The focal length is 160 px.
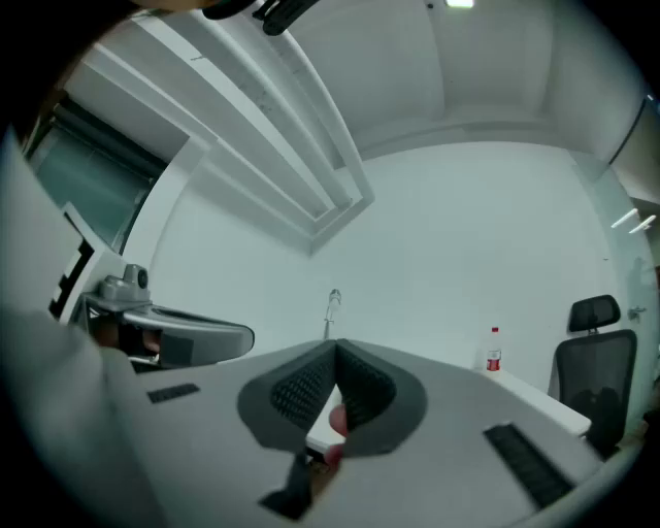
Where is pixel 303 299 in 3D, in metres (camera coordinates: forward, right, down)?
(1.096, -0.207, 0.264)

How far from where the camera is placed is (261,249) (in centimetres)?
84.6

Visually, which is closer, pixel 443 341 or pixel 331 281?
pixel 443 341

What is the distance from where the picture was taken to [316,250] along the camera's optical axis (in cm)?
121.0

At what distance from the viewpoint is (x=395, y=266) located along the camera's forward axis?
0.89m

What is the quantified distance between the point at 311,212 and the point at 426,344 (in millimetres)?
1239

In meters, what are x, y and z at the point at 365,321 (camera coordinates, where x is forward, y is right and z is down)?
(0.873, 0.195, 0.343)

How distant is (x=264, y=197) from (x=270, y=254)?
36.4 centimetres

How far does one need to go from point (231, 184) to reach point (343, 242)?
2.619 ft

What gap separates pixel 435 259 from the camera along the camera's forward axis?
0.78m

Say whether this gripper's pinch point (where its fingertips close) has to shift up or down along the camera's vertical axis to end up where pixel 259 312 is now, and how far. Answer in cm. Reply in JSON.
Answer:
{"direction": "down", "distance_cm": 22.0}

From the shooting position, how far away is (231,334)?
104 mm

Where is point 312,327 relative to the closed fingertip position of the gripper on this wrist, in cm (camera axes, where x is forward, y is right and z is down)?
(91.6, -12.7, 39.2)

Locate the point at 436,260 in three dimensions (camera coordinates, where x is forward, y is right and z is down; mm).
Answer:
(780, 585, -15)

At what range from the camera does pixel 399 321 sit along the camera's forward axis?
0.78 m

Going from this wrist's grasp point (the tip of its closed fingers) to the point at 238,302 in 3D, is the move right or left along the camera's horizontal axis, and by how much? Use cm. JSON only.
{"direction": "left", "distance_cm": 45.8}

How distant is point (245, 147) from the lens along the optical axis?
2.454 ft

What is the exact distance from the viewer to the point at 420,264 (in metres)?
0.82

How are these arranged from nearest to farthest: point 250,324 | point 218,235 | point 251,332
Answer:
point 251,332, point 218,235, point 250,324

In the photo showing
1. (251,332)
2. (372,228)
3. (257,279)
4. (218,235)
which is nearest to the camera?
(251,332)

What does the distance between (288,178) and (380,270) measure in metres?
0.88

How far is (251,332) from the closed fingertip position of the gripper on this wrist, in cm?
6.8

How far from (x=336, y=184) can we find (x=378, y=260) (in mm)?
578

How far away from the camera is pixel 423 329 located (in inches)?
28.05

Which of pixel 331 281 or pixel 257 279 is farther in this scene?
pixel 331 281

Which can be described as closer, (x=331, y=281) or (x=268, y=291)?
(x=268, y=291)

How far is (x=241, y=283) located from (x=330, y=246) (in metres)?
0.66
